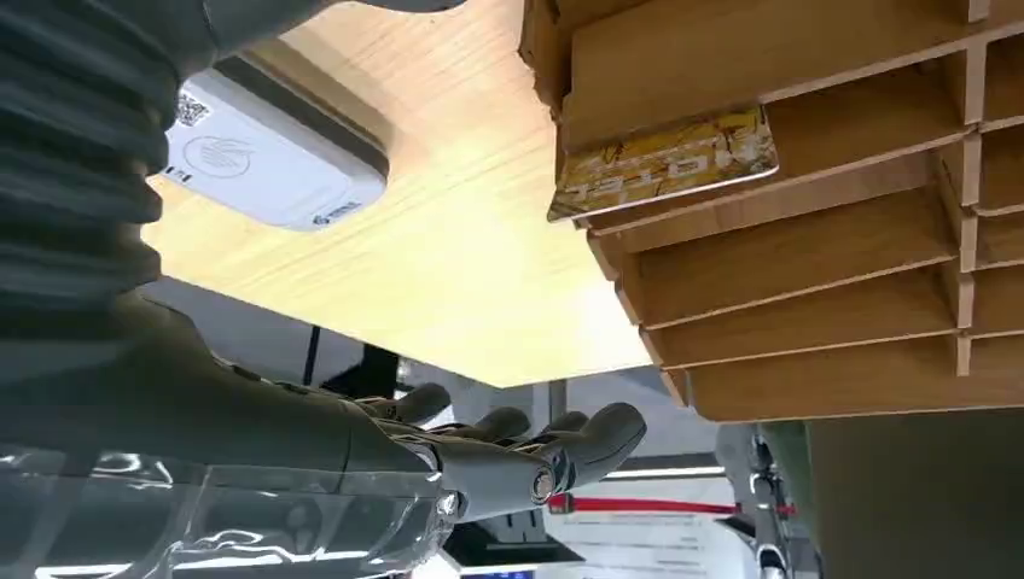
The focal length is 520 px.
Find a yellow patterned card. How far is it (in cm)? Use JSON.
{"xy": [663, 163], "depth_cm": 13.0}
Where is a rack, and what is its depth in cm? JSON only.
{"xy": [821, 253], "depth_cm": 17.5}
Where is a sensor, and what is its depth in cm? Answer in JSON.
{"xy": [259, 158], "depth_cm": 24.7}
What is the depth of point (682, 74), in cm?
14.5
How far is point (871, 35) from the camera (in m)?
0.124
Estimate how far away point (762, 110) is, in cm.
13.2
